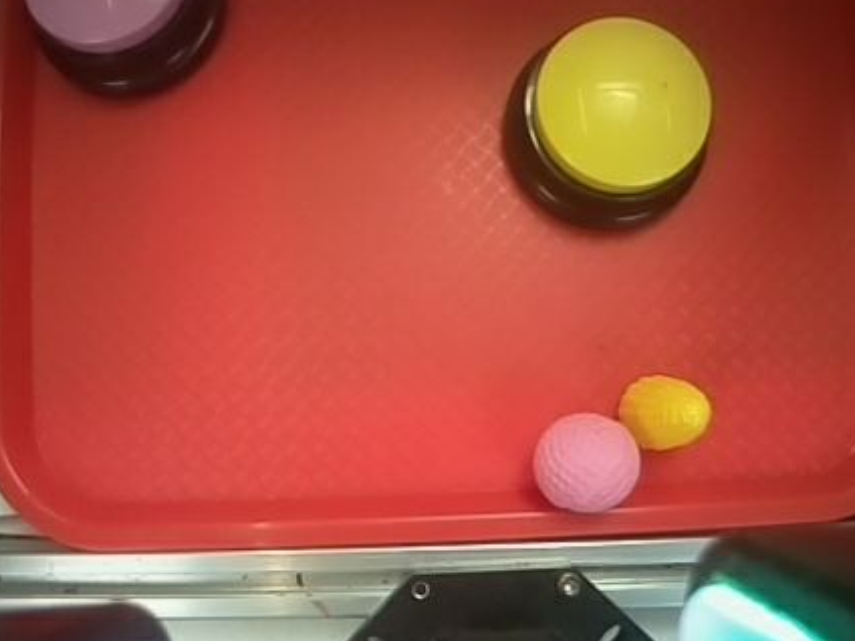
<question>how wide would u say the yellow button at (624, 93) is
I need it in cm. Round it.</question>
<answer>~7 cm</answer>
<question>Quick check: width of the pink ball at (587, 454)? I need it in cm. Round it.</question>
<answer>~4 cm</answer>
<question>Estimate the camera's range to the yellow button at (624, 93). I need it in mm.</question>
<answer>~257 mm</answer>
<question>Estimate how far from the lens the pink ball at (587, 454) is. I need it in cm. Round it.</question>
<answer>~26 cm</answer>
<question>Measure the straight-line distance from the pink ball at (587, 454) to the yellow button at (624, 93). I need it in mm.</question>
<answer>~142 mm</answer>
